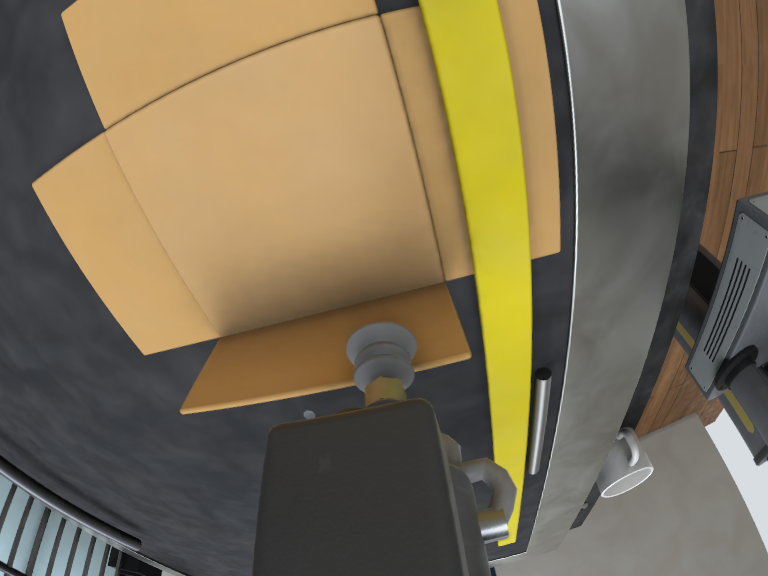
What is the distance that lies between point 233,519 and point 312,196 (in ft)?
1.42

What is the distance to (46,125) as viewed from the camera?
0.412 ft

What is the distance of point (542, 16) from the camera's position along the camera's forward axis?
0.398ft

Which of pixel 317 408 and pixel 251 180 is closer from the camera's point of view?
pixel 251 180

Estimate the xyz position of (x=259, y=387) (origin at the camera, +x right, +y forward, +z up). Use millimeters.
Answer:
(-53, 153, -42)

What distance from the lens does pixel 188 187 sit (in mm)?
152

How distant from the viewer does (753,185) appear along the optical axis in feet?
3.75

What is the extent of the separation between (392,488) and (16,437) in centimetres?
55.1

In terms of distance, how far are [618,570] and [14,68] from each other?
9.909ft

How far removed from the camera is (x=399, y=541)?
0.04 m

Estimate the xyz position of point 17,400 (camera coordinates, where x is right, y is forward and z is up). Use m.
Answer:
(-0.374, 0.252, -0.115)

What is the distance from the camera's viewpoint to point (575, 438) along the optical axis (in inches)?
12.58

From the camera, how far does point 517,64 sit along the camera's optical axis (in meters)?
0.13

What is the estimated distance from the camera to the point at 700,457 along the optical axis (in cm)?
200.7

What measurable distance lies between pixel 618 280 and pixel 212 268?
23.2cm

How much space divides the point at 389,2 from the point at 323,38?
2.9 centimetres

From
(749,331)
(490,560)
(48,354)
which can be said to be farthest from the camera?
(490,560)

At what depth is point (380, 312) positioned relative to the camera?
182mm

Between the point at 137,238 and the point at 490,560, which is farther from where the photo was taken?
the point at 490,560

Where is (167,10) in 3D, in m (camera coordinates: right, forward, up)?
(-0.086, 0.107, 0.110)

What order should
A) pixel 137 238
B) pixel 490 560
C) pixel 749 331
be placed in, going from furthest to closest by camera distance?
pixel 490 560, pixel 749 331, pixel 137 238

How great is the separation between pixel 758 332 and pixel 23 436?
0.97 metres
